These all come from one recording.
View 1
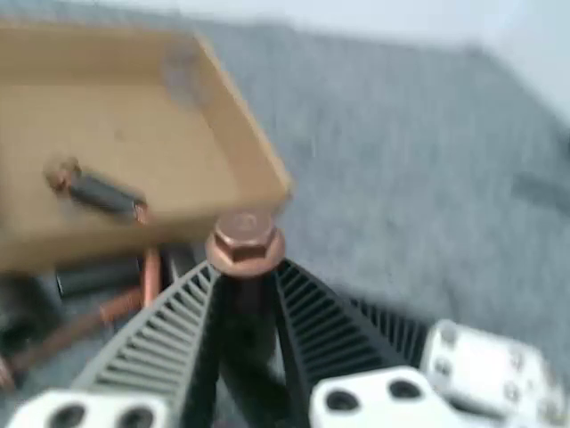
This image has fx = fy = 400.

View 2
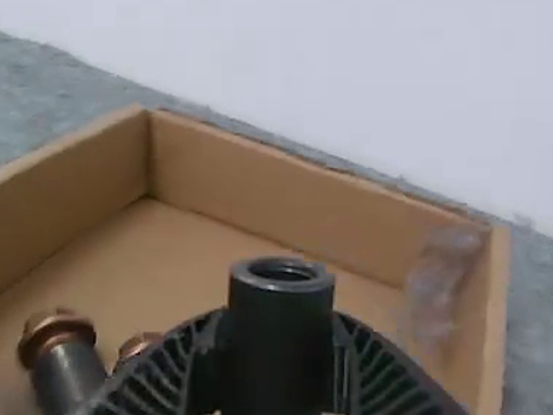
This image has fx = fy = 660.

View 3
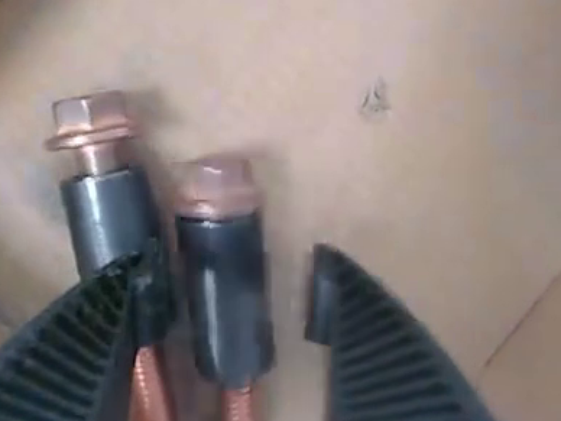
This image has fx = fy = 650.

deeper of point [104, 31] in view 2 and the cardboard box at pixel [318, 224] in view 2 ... point [104, 31] in view 2
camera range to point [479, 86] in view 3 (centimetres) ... 15.7
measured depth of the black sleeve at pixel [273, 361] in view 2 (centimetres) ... 10.9
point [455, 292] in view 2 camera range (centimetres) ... 23.3
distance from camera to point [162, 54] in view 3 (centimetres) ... 14.0
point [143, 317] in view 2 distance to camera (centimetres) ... 22.2
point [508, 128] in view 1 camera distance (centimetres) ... 46.5
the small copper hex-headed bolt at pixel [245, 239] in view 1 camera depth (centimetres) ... 10.9
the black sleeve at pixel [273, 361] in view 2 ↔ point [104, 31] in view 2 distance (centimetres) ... 33.8
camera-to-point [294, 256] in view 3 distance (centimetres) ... 15.0
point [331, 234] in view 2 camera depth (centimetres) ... 26.2
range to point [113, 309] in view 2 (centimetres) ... 22.2
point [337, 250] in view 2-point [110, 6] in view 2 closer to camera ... point [337, 250] in view 2
